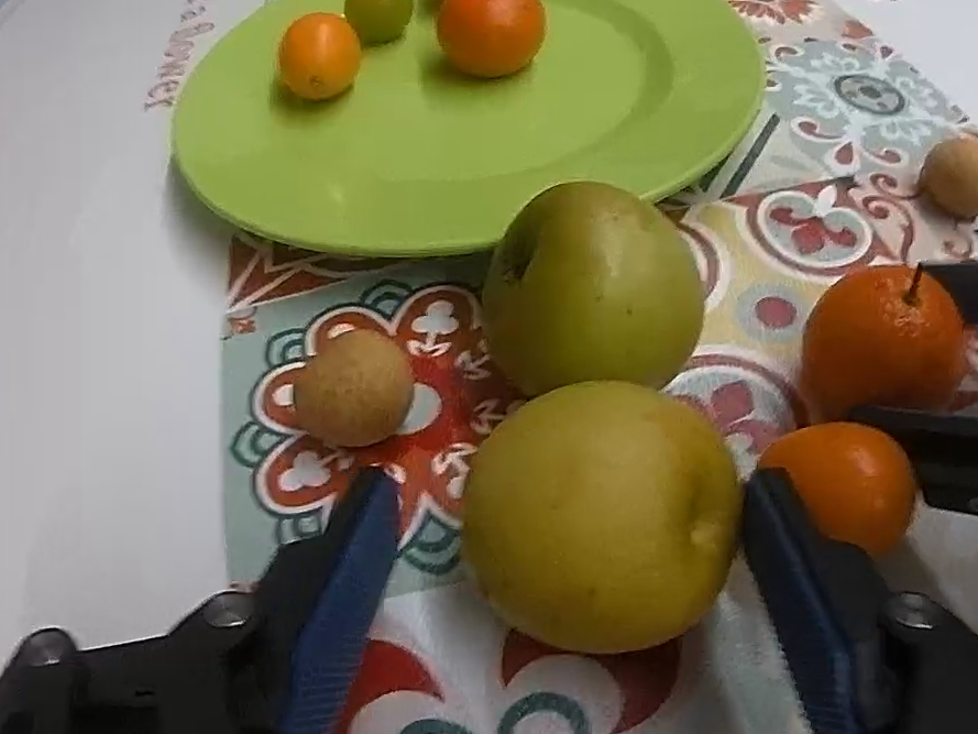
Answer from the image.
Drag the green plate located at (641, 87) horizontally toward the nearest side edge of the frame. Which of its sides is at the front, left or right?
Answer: Right.
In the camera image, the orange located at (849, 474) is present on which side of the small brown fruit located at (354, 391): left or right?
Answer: Right.
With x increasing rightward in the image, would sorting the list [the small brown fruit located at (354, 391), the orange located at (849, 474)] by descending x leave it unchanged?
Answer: No.
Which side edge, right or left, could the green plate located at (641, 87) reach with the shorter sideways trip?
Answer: Right.
